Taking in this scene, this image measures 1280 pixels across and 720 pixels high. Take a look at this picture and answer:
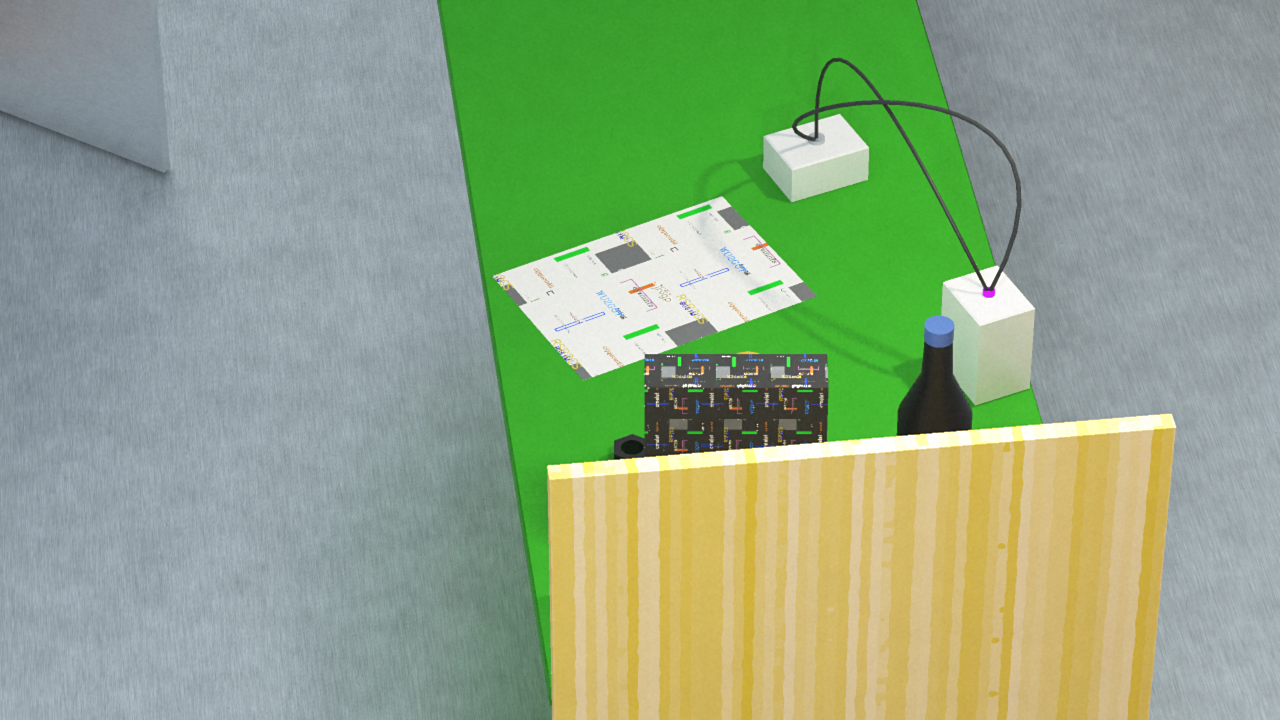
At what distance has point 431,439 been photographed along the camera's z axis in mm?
5982

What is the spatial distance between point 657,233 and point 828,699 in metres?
0.88

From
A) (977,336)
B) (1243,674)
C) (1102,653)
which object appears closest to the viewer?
(1102,653)

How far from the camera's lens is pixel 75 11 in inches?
249.03

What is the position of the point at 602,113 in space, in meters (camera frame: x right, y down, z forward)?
(-0.044, -0.288, 5.446)

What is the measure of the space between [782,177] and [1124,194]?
3.859 feet

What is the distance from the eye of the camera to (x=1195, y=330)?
20.178ft

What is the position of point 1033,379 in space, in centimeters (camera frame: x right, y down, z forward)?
(51.2, 2.5, 607.3)

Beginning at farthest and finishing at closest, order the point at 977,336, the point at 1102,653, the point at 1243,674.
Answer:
the point at 1243,674
the point at 977,336
the point at 1102,653

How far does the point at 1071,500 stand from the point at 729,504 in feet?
1.08

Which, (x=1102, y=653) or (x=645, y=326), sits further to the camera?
(x=645, y=326)

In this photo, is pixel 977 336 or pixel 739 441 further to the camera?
pixel 977 336

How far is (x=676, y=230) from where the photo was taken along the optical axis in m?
5.27

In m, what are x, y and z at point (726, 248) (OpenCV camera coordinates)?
(0.097, -0.125, 5.247)

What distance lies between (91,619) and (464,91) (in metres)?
0.82

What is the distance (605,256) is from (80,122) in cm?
143.5

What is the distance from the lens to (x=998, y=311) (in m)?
4.98

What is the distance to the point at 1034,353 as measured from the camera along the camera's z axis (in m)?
6.11

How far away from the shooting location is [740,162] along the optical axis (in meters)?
5.37

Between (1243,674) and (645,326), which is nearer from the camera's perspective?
(645,326)

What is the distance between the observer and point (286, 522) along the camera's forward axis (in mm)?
5858

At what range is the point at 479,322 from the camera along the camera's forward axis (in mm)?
6166

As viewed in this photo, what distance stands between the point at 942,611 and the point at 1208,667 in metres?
1.23
